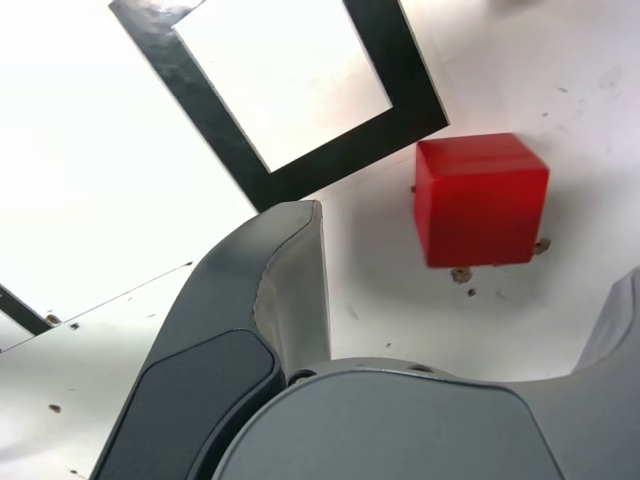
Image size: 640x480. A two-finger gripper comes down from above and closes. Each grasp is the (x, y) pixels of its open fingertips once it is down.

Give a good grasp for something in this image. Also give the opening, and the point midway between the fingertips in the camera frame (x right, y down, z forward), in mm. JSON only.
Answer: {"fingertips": [[490, 269], [532, 75]], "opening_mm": 87, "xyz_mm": [80, -23, 162]}

